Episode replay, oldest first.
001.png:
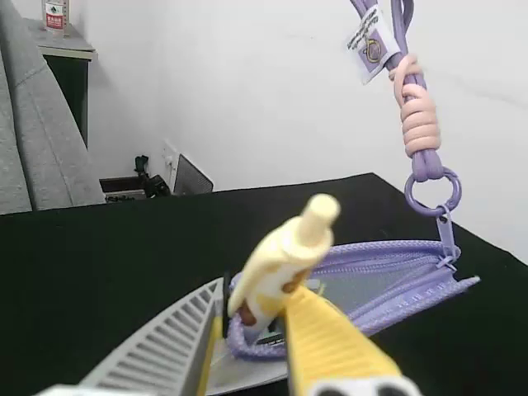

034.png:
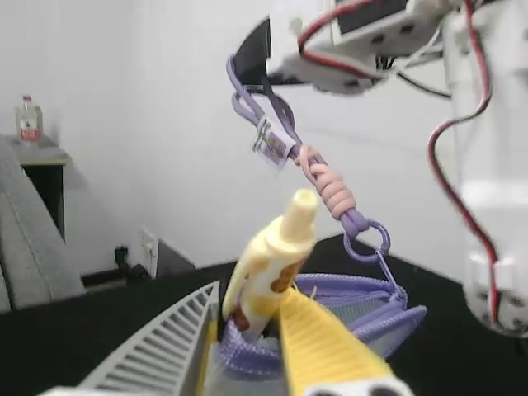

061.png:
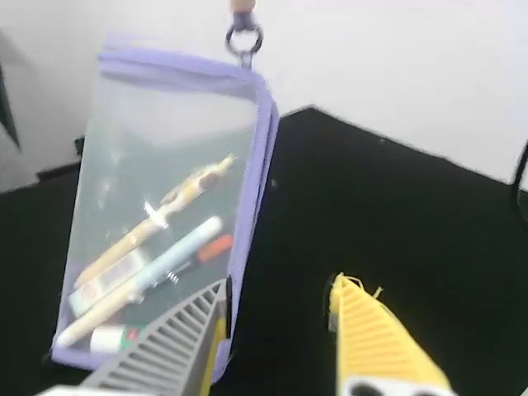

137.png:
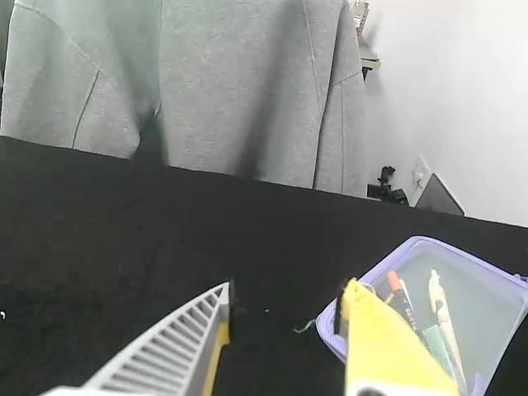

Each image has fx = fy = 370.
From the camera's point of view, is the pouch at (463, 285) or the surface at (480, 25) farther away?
The surface at (480, 25)

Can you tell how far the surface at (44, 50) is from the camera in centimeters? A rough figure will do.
Approximately 55 cm

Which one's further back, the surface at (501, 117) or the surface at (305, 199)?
The surface at (501, 117)

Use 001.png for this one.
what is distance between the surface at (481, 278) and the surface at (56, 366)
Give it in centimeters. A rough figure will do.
Approximately 51 cm

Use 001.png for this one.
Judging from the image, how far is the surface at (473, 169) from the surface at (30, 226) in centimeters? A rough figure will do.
Approximately 66 cm

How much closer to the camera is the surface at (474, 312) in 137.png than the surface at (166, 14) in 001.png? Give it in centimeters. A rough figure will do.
115 cm

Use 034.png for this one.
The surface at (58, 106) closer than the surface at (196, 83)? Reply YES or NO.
NO

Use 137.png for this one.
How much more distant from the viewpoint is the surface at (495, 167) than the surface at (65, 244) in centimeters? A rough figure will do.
Approximately 76 cm

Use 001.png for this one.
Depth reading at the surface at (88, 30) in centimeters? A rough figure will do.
Approximately 150 cm

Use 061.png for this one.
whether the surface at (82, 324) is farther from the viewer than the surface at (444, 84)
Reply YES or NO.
NO

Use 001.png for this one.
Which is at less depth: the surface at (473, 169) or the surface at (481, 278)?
The surface at (481, 278)

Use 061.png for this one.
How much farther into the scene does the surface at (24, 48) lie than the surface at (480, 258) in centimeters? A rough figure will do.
Approximately 104 cm

